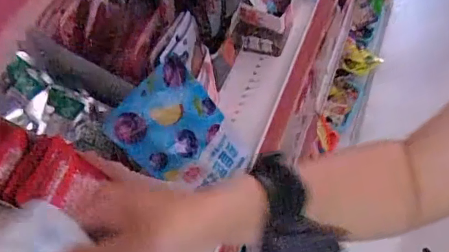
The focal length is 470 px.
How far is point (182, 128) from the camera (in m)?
0.51
